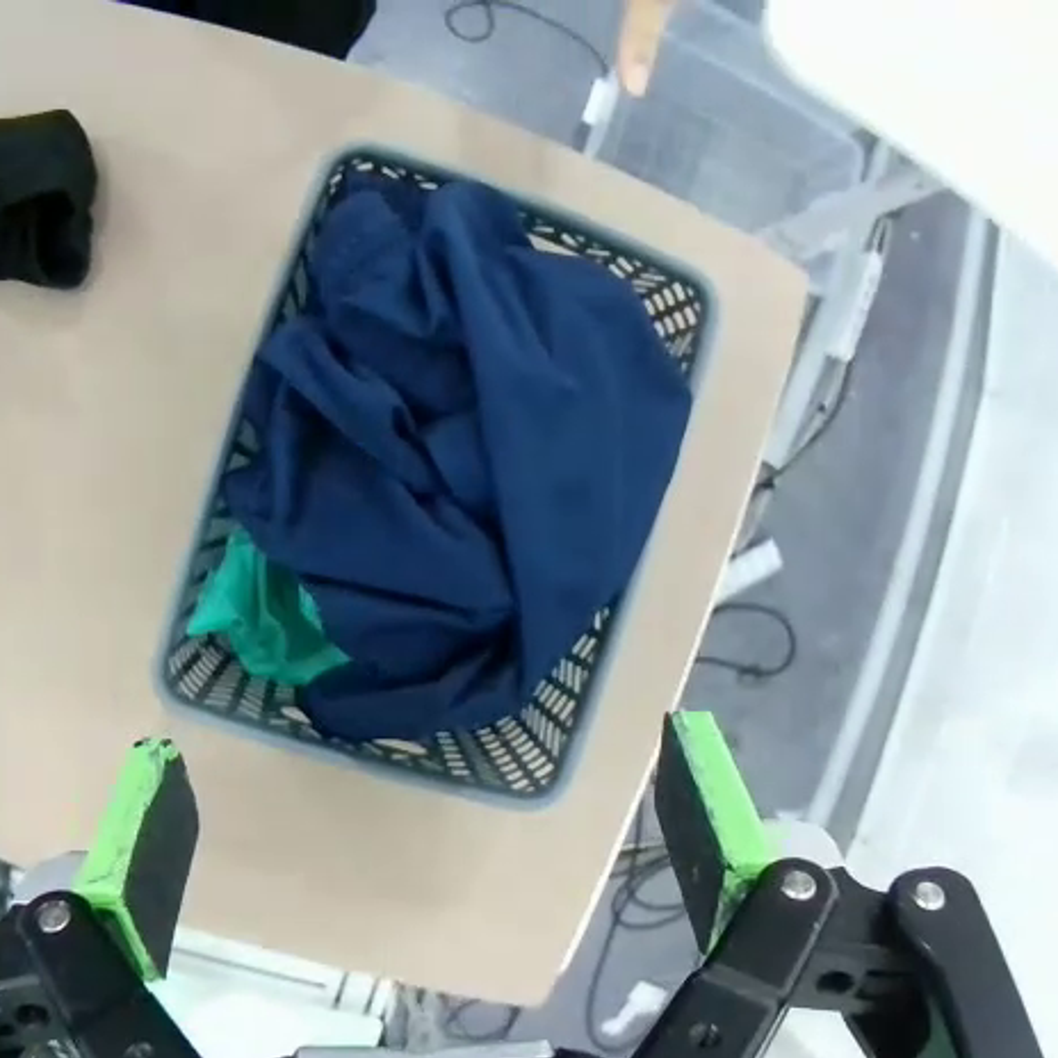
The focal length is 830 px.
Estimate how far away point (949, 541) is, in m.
1.534
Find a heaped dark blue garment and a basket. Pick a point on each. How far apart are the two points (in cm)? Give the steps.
Heaped dark blue garment: pixel (468, 416), depth ≈ 32.4 cm
Basket: pixel (518, 758), depth ≈ 47.1 cm
Offset in the image plane ≈ 17.3 cm
Depth offset = 47.1 - 32.4 = 14.7 cm
Straight-line distance = sqrt(offset in the image plane^2 + depth offset^2) = sqrt(17.3^2 + 14.7^2) = 22.7 cm
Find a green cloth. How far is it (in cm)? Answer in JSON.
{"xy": [254, 603], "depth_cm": 42.1}
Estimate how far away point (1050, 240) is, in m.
0.607
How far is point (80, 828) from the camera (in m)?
0.509
